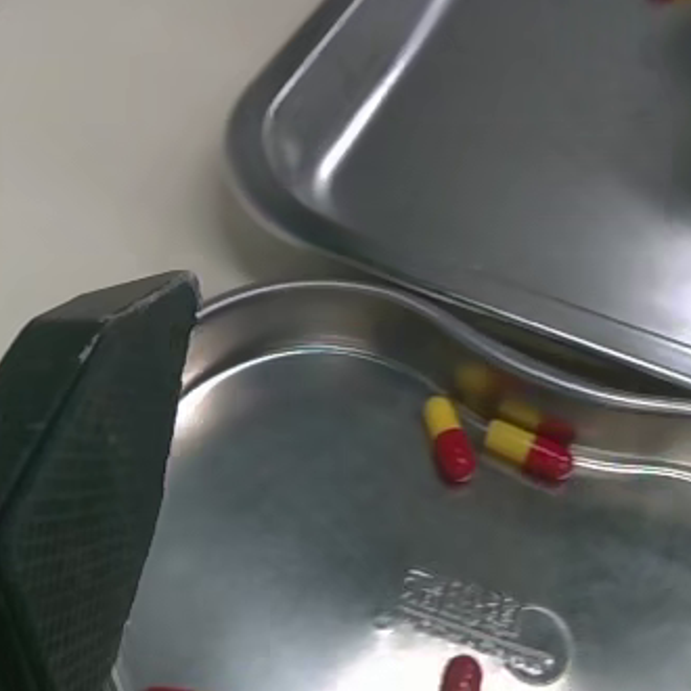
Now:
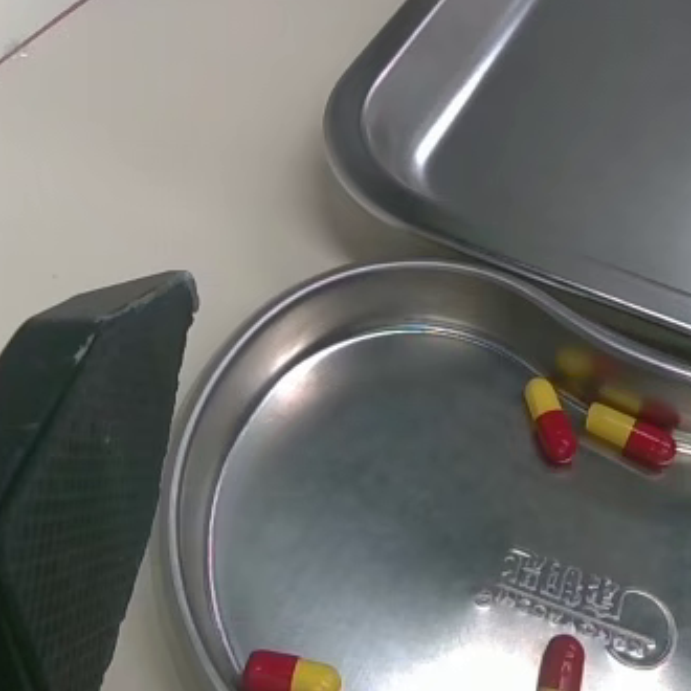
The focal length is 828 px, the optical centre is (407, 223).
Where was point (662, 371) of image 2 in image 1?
[562, 388]
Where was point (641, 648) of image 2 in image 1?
[539, 663]
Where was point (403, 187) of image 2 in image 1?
[304, 206]
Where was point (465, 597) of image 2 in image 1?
[365, 621]
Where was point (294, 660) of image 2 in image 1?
out of view
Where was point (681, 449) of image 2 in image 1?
[578, 462]
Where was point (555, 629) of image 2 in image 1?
[454, 649]
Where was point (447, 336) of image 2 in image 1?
[346, 355]
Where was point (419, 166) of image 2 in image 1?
[322, 184]
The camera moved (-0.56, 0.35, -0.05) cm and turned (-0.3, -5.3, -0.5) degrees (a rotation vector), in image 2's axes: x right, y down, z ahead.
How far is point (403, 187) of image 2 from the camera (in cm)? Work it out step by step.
Same point in image 1: (304, 206)
Lens distortion: small
Without the rotation = (304, 206) rotated by (0.3, 5.3, 0.5) degrees = (381, 201)
Disparity in x = 381 − 403 = -22 px
Pixels from centre = 381 − 407 = -26 px
Depth = (focal length × move right − pixels from centre × move ahead) / disparity = (828 × (-0.56) − (-26) × (-0.05)) / (-22) = (-463.68 − 1.3) / (-22) = -464.98 / (-22) = 21.1 cm
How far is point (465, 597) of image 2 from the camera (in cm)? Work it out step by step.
Same point in image 1: (365, 621)
Lens distortion: small
Without the rotation = (365, 621) rotated by (0.3, 5.3, 0.5) degrees = (438, 615)
Disparity in x = 438 − 465 = -27 px
Pixels from centre = 438 − 407 = 31 px
Depth = (focal length × move right − pixels from centre × move ahead) / disparity = (828 × (-0.56) − 31 × (-0.05)) / (-27) = (-463.68 − (-1.55)) / (-27) = -462.13 / (-27) = 17.1 cm
